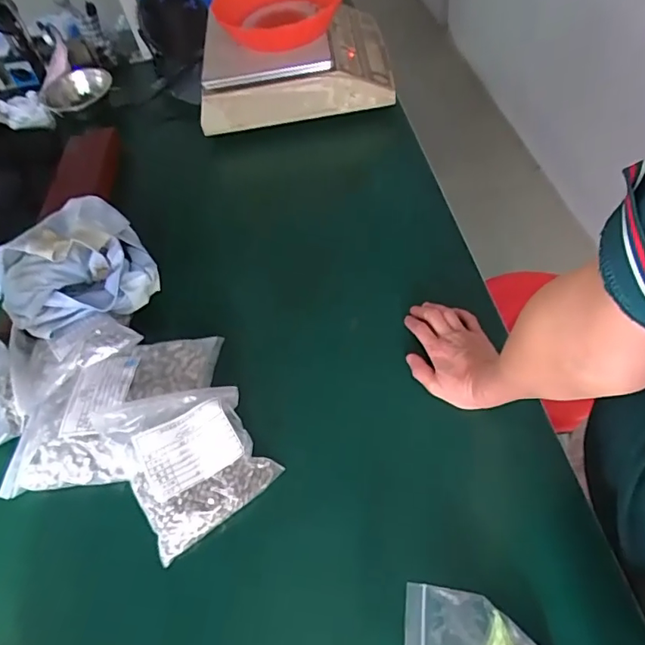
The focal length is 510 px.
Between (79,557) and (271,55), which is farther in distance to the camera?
(271,55)

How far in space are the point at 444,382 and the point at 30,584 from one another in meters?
0.458

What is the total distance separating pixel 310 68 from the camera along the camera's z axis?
768mm

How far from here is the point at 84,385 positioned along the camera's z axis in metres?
0.581

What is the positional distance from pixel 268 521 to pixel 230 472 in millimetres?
77

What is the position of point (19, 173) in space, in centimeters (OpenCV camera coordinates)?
(-47.3, -23.3, 79.6)

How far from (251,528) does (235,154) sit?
1.969 feet

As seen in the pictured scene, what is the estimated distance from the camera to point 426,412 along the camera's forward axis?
56.0 centimetres

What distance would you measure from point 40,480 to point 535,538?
516 millimetres

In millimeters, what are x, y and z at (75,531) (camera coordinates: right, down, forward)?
(-252, 213, 529)

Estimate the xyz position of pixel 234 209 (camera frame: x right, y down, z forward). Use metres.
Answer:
(-0.153, -0.198, 0.887)

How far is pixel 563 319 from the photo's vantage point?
30.6 centimetres

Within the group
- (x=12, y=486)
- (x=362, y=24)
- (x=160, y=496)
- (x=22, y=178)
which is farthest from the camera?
(x=362, y=24)

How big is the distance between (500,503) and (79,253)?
1.825 feet

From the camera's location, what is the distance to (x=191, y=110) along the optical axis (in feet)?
3.052

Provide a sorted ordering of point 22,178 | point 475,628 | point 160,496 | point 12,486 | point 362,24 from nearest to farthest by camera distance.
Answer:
1. point 475,628
2. point 160,496
3. point 12,486
4. point 22,178
5. point 362,24

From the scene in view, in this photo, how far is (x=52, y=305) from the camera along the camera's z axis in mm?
614

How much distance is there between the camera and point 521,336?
35.7cm

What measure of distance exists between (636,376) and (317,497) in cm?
36.4

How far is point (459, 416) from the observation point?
0.549m

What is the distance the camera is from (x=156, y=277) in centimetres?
65.6

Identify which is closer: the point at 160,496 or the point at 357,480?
the point at 160,496

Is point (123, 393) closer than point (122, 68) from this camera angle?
Yes
